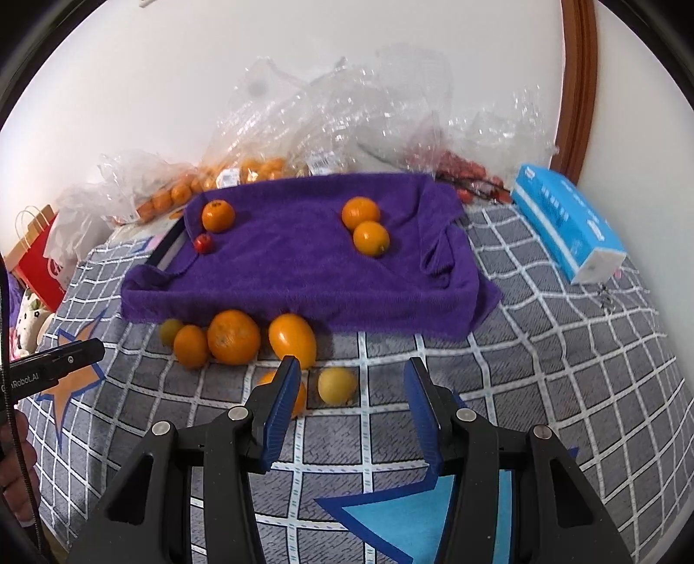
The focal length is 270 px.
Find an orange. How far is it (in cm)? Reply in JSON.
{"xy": [232, 332], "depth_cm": 17.5}
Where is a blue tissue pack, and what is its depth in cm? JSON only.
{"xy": [572, 220], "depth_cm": 19.4}
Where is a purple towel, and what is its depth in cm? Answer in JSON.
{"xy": [287, 255], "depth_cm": 26.3}
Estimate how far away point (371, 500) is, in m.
0.12
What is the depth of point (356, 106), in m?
0.29
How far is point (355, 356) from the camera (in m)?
0.19
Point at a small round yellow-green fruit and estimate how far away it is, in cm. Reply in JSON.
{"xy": [338, 384], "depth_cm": 16.0}
